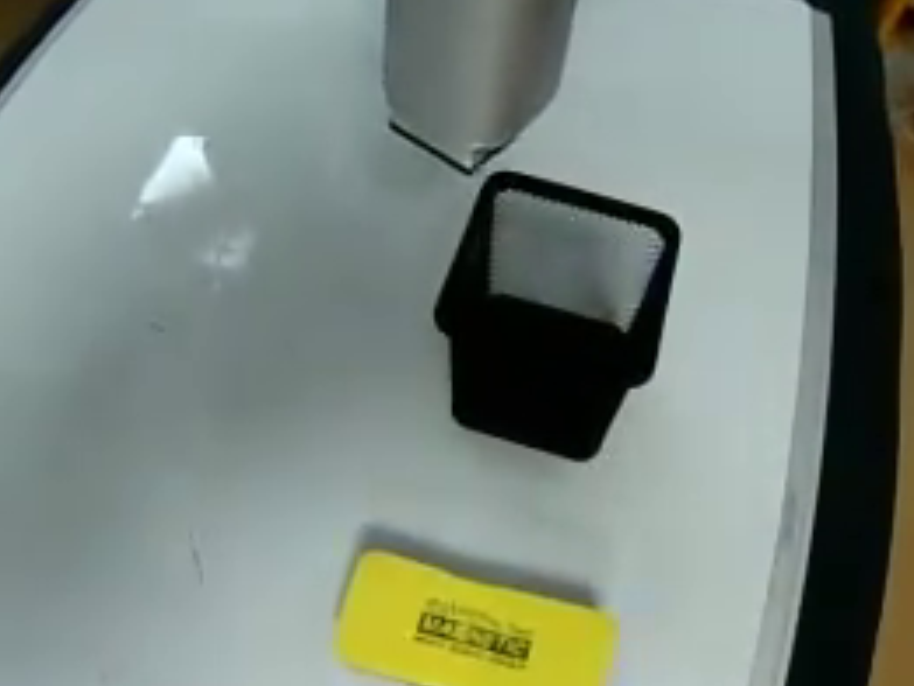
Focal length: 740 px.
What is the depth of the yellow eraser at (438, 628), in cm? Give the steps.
Real span ≈ 10.7 cm
Endpoints: (346, 604), (603, 673)
Span in the image = √((603 − 346)² + (673 − 604)²) = 266 px
Depth = focal length × real span / span in the image = 740 × 10.7 / 266 = 29.8 cm
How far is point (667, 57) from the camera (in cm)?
44.4
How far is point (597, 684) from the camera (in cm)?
28.0
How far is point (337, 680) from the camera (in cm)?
30.4
